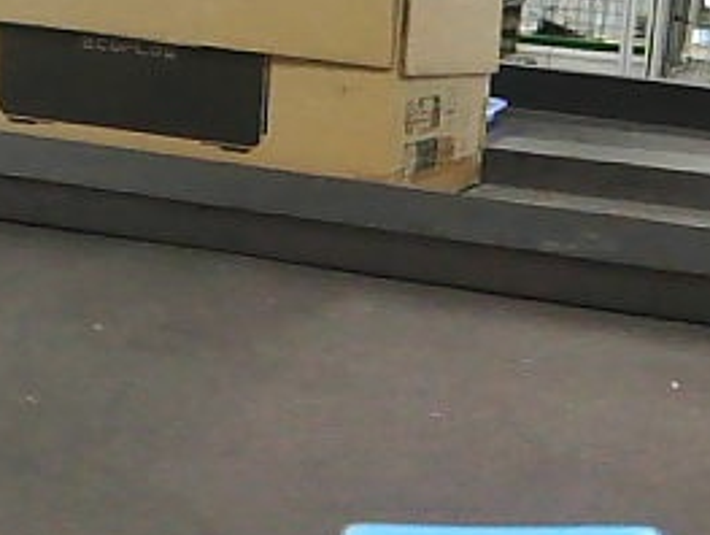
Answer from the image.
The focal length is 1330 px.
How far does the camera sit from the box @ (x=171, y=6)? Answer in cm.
Somewhere near 104.6 centimetres.
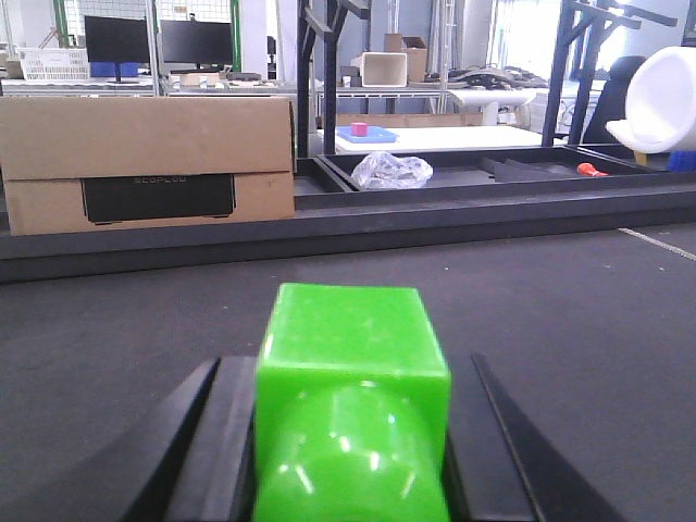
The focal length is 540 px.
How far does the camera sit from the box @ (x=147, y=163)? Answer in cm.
Somewhere near 85.5 centimetres.
